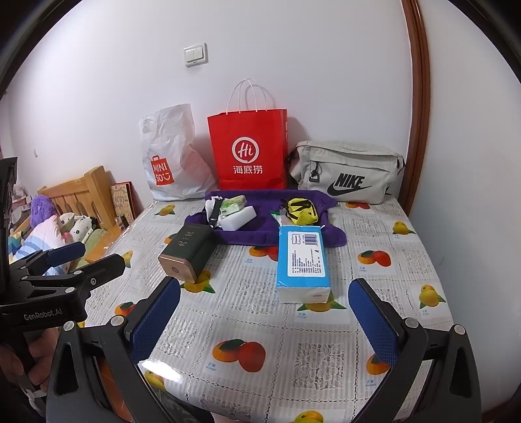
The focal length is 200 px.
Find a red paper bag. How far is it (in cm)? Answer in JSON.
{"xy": [248, 140], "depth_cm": 56.3}
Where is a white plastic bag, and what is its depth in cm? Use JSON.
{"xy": [178, 173], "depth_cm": 57.5}
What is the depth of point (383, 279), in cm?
35.1
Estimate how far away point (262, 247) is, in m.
0.460
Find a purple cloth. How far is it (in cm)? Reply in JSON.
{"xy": [254, 232], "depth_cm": 44.8}
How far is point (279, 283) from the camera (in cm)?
31.1
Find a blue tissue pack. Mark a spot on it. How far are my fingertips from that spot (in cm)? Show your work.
Where the fingertips would meet: pixel (266, 276), depth ≈ 12.9 cm
Blue tissue pack: pixel (302, 276), depth ≈ 31.6 cm
Ahead = object depth − fingertip depth = 31.6 − 12.9 = 18.7 cm
Right of the fingertips ≈ 6.1 cm
Down from the fingertips ≈ 5.4 cm
Straight-line distance = √(ahead² + right² + down²) = √(18.7² + 6.1² + 5.4²) = 20.4 cm
